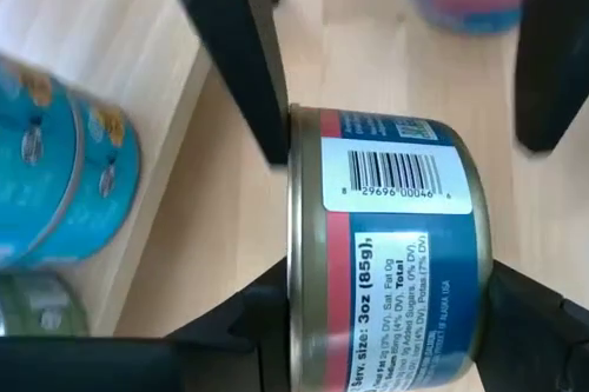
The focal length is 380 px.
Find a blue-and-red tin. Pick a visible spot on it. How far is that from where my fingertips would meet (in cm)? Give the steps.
Where the fingertips would meet: at (378, 261), depth: about 11.0 cm
Blue-and-red tin: at (385, 252), depth: about 7.4 cm
Ahead = object depth - fingertip depth = 7.4 - 11.0 = -3.6 cm
Right of the fingertips: about -0.2 cm
Down from the fingertips: about -0.8 cm
Total distance = sqrt(ahead^2 + right^2 + down^2) = sqrt((-3.6)^2 + (-0.2)^2 + (-0.8)^2) = 3.7 cm
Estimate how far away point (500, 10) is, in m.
0.175
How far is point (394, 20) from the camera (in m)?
0.203
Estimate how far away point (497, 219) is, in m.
0.173
